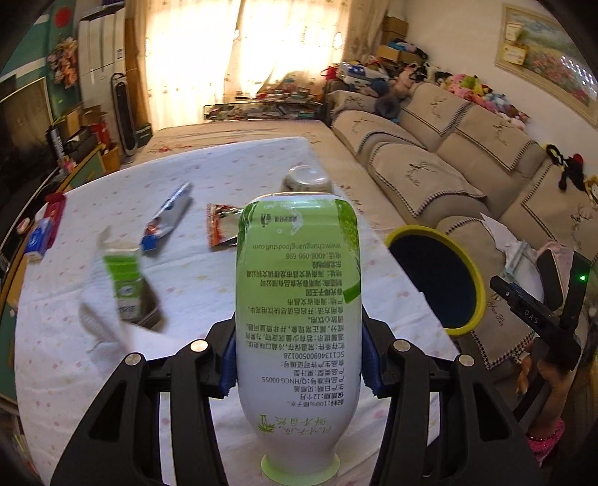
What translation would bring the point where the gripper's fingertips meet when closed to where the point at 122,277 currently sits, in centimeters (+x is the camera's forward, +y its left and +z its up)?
(3.0, 15.5, 0.7)

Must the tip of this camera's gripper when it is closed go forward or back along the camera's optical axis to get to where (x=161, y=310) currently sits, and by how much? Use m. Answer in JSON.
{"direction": "forward", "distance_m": 0.074}

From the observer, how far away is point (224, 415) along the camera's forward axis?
150mm

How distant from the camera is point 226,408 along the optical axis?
15.4 cm

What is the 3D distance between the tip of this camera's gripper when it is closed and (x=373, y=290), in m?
0.154

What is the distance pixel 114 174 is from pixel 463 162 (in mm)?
1756

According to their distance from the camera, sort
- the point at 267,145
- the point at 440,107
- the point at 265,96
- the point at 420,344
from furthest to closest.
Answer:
the point at 265,96
the point at 440,107
the point at 267,145
the point at 420,344

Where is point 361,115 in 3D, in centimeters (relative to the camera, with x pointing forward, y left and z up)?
(159.3, -52.2, 105.7)

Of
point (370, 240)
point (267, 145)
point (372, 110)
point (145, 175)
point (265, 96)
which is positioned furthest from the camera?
point (265, 96)

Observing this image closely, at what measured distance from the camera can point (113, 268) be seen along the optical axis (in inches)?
6.09

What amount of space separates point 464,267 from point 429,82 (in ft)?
6.954

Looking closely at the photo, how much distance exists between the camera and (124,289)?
0.162 meters

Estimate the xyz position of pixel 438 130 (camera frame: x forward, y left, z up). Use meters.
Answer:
(1.369, -1.094, 0.897)

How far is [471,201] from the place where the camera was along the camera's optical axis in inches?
36.88

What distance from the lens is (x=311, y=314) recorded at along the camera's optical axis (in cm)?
7.1

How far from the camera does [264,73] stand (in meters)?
2.054

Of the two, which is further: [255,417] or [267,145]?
[267,145]

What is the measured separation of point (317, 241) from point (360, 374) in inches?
1.93

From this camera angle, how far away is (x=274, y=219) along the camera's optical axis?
82 millimetres

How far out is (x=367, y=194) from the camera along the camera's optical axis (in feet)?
4.272

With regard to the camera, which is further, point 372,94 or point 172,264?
point 372,94

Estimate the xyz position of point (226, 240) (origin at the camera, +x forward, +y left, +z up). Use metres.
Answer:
(0.276, 0.087, 0.007)

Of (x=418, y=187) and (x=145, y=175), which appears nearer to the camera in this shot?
(x=145, y=175)

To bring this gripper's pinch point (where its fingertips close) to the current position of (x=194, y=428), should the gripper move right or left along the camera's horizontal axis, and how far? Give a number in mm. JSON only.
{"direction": "left", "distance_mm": 25}

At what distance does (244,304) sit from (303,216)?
0.122 ft

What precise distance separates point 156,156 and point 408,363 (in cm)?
197.5

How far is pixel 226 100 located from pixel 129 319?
2733mm
